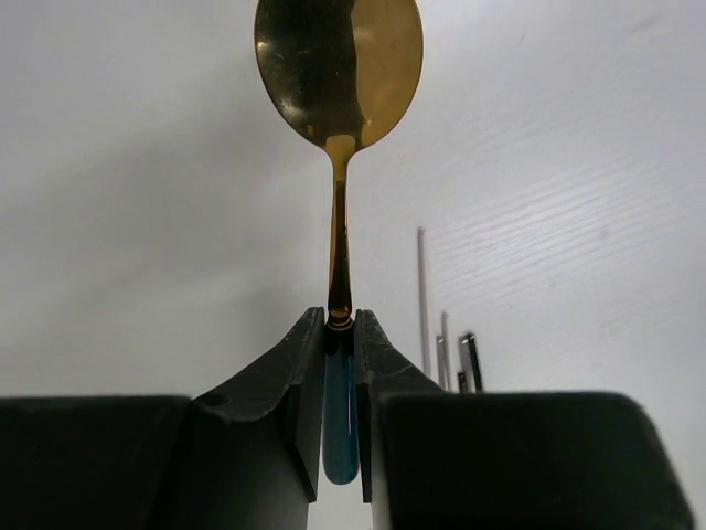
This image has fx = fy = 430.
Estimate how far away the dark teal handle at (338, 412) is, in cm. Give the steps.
Real size ≈ 3.9 cm
Edges: (335, 350), (342, 484)
Size in pixels = √((342 - 335)² + (484 - 350)²) = 134 px
Depth = focal length · real size / size in pixels = 430 · 3.9 / 134 = 12.5 cm
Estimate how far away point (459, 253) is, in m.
0.194
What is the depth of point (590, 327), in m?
0.220
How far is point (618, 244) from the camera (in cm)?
20.3
